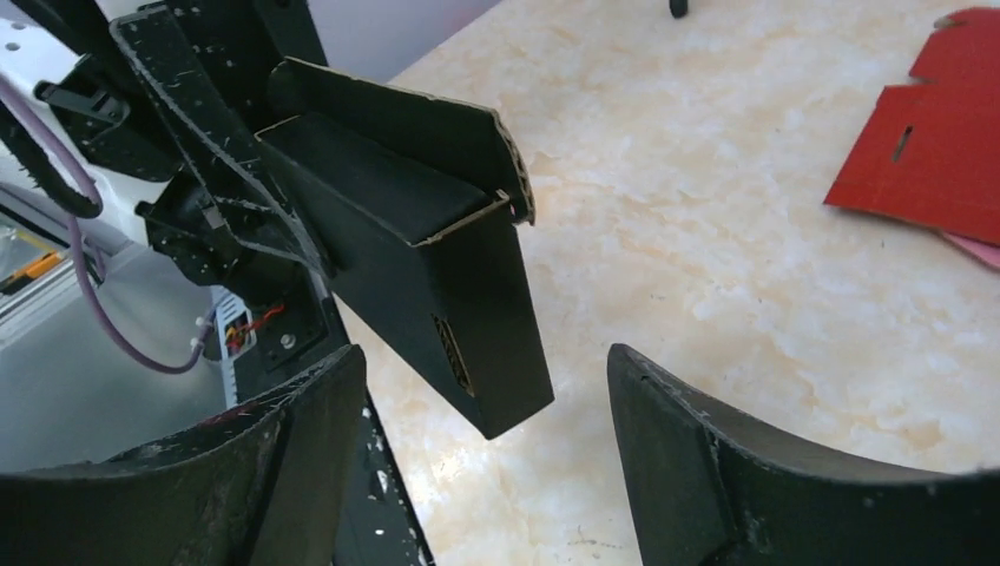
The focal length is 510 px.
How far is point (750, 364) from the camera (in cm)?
32.2
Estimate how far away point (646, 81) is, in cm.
50.1
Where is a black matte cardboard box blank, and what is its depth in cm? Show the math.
Location: (394, 158)
Opposite edges: (348, 77), (530, 415)
Size in the image = √((530 − 348)² + (415 − 77)²) = 384 px
Physical size ≈ 12.3 cm
Distance from the camera = focal length × physical size / size in the image = 510 × 12.3 / 384 = 16.3 cm
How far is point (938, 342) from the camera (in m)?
0.29
